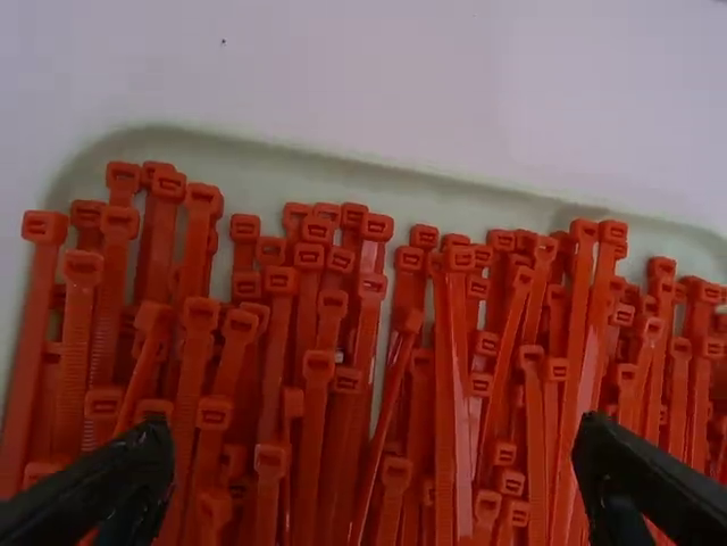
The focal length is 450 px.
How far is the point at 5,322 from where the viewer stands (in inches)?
4.72

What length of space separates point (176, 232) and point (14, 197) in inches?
1.86

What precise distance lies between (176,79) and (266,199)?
0.051 m

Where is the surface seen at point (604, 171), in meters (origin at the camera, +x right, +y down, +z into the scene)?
(0.099, -0.045, 0.189)

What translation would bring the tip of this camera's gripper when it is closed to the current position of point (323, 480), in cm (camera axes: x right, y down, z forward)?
(-1.5, 2.5, 3.5)

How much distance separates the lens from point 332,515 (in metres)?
0.130

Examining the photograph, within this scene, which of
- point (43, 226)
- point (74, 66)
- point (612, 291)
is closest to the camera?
point (43, 226)

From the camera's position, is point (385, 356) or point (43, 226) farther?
point (385, 356)

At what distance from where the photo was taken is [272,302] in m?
0.134

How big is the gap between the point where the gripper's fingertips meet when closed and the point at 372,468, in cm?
4.6

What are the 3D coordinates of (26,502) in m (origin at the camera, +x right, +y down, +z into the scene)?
(-0.047, 0.031, 0.060)

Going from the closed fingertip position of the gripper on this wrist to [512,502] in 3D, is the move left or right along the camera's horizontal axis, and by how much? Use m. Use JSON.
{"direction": "right", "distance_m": 0.045}

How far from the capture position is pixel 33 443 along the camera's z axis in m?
0.113

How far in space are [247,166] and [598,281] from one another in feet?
0.427

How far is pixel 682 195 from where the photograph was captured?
198 millimetres

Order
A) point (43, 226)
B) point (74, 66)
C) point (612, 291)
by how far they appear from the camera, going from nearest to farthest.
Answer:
point (43, 226) → point (74, 66) → point (612, 291)

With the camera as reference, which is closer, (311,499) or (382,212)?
(311,499)

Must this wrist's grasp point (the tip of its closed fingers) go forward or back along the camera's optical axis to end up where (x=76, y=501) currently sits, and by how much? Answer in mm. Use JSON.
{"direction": "back", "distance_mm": 30}

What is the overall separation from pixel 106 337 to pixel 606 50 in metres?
0.229

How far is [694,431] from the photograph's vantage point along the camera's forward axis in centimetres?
16.8

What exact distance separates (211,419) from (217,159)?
0.262 feet

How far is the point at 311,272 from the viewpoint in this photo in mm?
139

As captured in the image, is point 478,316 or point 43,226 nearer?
point 43,226

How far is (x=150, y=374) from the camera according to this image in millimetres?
120

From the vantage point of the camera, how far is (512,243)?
0.163m

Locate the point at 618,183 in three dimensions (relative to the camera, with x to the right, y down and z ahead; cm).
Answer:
(10.6, -4.0, 18.9)

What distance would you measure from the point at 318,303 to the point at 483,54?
0.413 ft
